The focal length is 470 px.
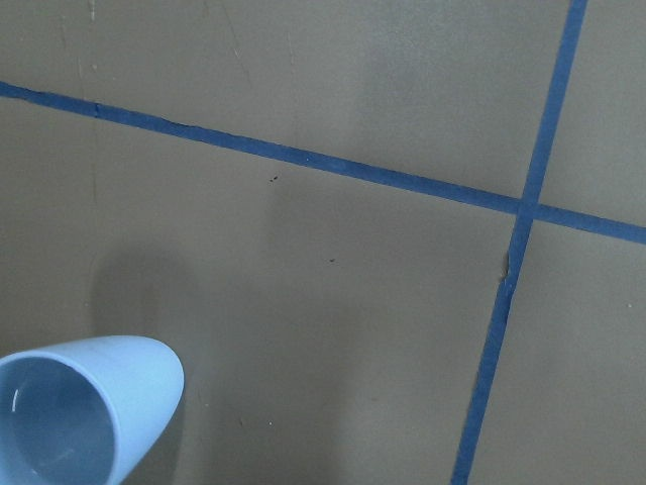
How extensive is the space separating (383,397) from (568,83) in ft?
0.737

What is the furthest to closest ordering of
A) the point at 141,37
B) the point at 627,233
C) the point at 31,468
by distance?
the point at 141,37, the point at 627,233, the point at 31,468

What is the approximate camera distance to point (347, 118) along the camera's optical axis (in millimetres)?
296

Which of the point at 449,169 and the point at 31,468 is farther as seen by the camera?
the point at 449,169

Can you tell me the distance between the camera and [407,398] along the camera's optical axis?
0.953 feet

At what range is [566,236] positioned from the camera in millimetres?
284

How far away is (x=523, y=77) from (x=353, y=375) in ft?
0.697

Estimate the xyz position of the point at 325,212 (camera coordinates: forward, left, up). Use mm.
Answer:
(296, -1, 18)

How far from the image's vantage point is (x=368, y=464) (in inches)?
11.49

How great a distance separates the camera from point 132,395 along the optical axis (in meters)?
0.216

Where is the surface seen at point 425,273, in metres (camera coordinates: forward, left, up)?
(0.290, -0.063, -0.020)

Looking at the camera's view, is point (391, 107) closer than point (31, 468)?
No

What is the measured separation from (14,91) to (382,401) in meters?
0.320

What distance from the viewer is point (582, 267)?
11.12 inches

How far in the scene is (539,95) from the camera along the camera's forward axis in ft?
0.938

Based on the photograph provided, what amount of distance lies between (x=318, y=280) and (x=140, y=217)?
12.4 cm

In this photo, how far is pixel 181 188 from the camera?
30.5cm

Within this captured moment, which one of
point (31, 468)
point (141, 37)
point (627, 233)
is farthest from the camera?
point (141, 37)

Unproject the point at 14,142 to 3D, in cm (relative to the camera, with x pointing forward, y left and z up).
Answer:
(31.6, 21.0, 6.6)

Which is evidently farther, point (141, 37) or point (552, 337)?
point (141, 37)

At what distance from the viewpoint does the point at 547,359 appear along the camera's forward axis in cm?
28.4

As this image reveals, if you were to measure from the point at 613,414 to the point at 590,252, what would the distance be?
99mm

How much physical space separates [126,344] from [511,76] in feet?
0.901
